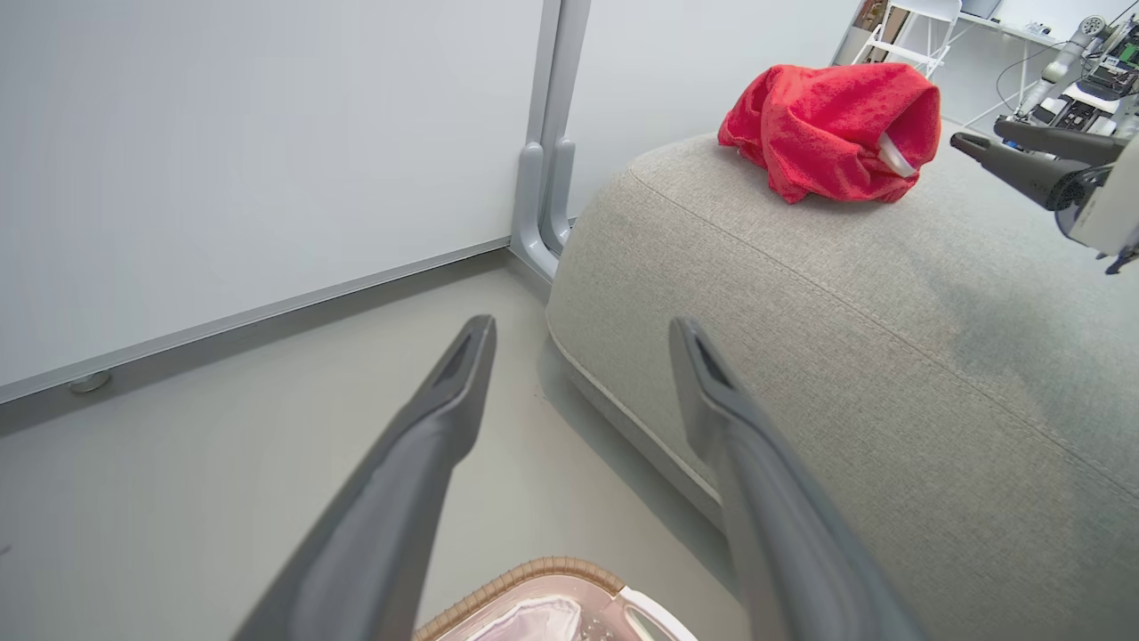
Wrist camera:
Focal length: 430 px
I'm about to grab the cloth at (836, 125). How wide is it?
(a) 103 mm
(b) 57 mm
Answer: (a)
How far away from the viewer does the cloth at (836, 125) sit?
(a) 340 mm
(b) 662 mm
Answer: (a)
Tell me how long the cloth at (836, 125) is, end to end.
(a) 714 mm
(b) 356 mm
(c) 177 mm
(d) 88 mm
Answer: (c)
